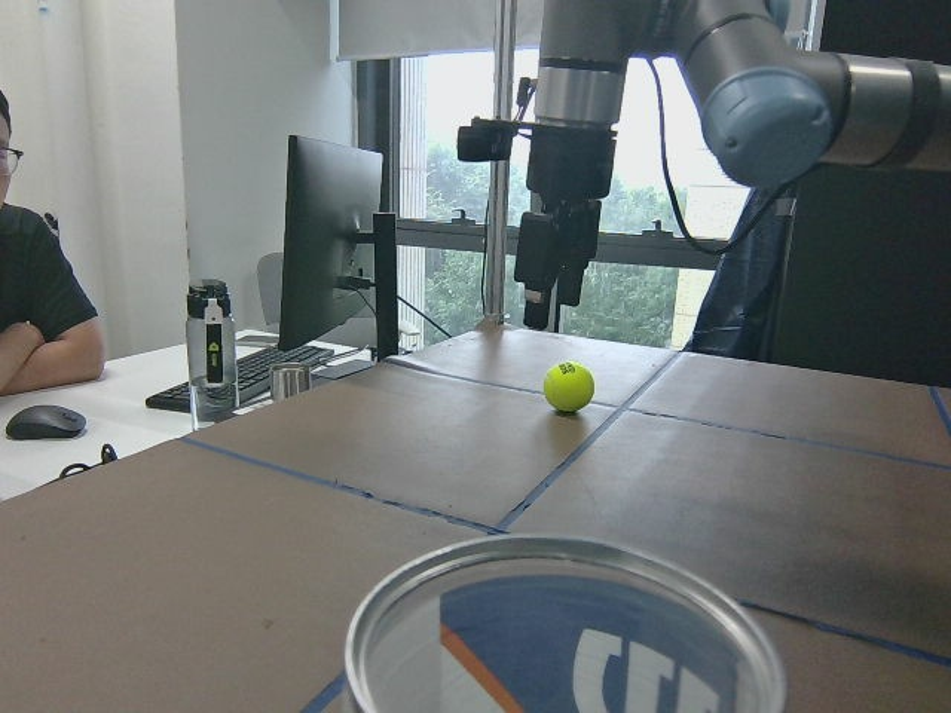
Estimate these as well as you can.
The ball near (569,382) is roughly 6.3 cm across.
